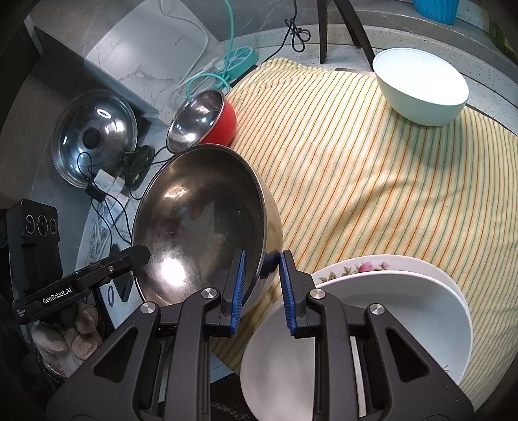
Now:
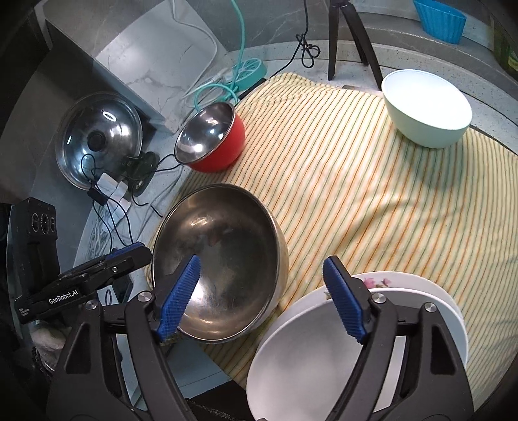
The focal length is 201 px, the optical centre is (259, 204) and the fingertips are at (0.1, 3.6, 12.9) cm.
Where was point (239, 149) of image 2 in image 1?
[231, 135]
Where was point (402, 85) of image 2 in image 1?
[395, 63]
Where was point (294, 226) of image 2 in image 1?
[288, 209]
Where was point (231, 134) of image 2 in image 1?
[221, 120]
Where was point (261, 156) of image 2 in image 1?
[253, 141]
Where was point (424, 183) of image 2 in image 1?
[422, 162]
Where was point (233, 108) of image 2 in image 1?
[223, 95]
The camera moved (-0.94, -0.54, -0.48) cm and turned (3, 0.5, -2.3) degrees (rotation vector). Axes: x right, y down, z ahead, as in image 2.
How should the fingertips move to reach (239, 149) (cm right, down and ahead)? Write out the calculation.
Match in image 1: (231, 135)
Lens distortion: small
Corrected for the turn = (231, 135) rotated by (-3, -0.5, 2.3) degrees = (232, 145)
Parallax in x = 232 - 239 = -7 px, too small to triangulate
Depth by eye ≈ 26.2 cm
Right of the camera ≈ -2.7 cm
Down from the camera ≈ -7.5 cm
From the fingertips = (right, down, depth) - fingertips = (-2.7, -7.5, 26.2) - (0.1, 3.6, 12.9) = (-2.8, -11.1, 13.3) cm
Between the fingers? no
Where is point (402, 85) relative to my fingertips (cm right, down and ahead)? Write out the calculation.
Match in image 1: (395, 63)
Lens distortion: too large to triangulate
Depth by eye ≈ 15.0 cm
Right of the camera ≈ 16.0 cm
Down from the camera ≈ -13.3 cm
From the fingertips = (right, down, depth) - fingertips = (16.0, -13.3, 15.0) - (0.1, 3.6, 12.9) = (15.9, -16.9, 2.1) cm
Between the fingers? no
